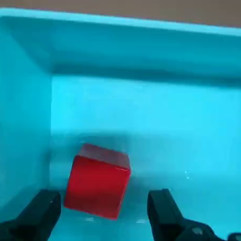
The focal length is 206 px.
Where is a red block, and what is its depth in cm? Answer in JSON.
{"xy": [98, 180], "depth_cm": 17.4}
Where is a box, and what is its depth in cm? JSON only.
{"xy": [15, 106], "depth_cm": 14.5}
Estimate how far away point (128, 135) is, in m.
0.218
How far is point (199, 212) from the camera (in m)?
0.232
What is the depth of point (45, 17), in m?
0.110
